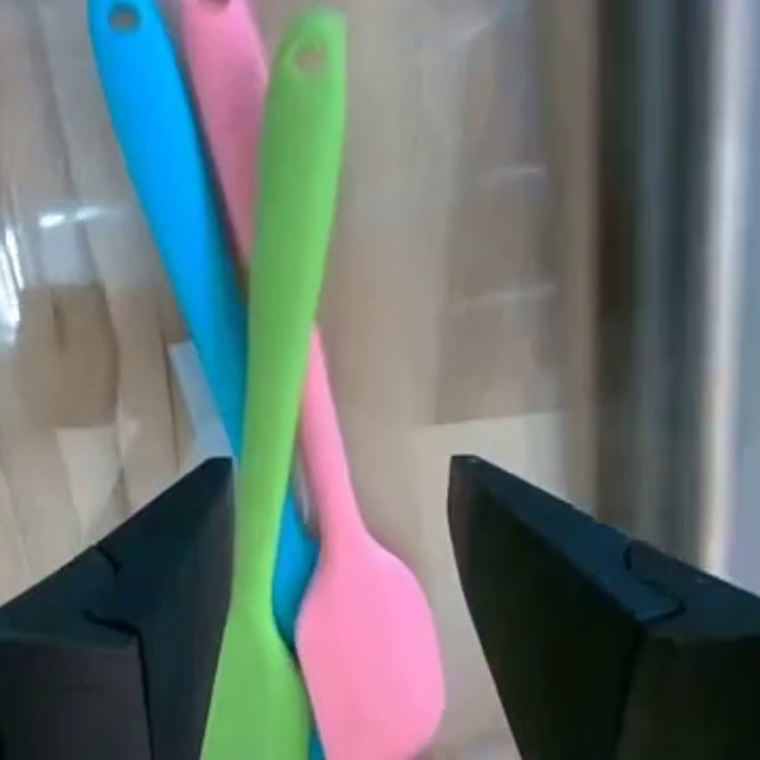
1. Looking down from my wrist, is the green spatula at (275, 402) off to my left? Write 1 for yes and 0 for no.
1
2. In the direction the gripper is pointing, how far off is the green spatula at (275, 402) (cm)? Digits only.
5.5
